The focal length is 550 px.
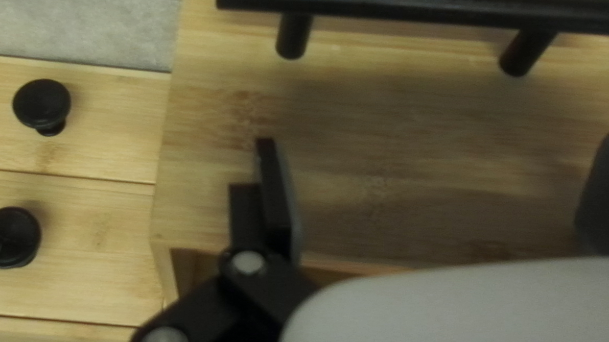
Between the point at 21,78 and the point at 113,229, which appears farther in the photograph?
the point at 21,78

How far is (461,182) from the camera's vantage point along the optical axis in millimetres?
177

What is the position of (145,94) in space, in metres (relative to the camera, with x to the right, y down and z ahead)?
(-0.097, -0.047, 0.329)

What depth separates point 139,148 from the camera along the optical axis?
0.31 metres

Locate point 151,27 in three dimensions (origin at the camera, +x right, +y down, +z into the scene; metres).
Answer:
(-0.086, -0.082, 0.302)

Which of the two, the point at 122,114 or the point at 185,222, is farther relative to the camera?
the point at 122,114

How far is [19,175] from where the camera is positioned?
288mm

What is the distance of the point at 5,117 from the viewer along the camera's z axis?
30.1 cm

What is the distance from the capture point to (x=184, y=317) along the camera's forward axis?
103mm

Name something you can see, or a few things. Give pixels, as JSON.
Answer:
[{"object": "big drawer", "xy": [389, 108]}]

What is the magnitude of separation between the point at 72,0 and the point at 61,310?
16.2 cm

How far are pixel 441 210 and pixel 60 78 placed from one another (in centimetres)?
25.0

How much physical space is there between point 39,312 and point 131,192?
0.08 metres

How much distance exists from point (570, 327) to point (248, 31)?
14.1 centimetres

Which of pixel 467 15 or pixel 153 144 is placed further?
pixel 153 144

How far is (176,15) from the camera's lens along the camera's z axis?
293mm

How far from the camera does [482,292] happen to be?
0.08m

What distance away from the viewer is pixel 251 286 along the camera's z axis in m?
0.10
